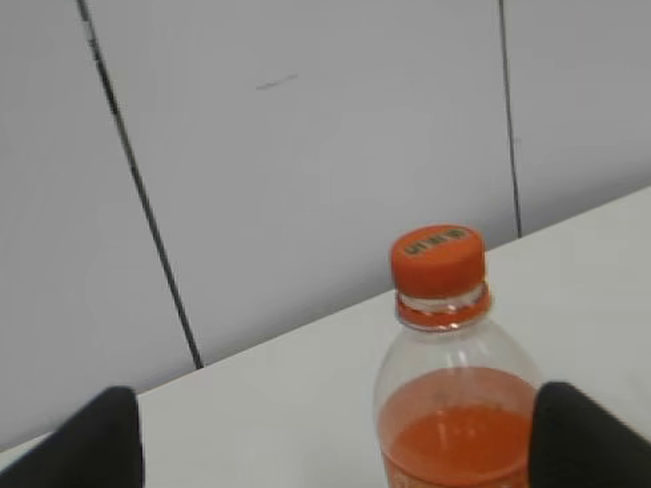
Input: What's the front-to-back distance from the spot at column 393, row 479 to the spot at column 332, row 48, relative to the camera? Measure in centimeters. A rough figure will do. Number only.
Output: 35
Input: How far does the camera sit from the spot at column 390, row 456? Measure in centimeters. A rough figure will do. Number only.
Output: 22
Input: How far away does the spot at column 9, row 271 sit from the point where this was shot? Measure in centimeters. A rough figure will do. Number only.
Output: 54
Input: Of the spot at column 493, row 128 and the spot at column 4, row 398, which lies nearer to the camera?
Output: spot at column 4, row 398
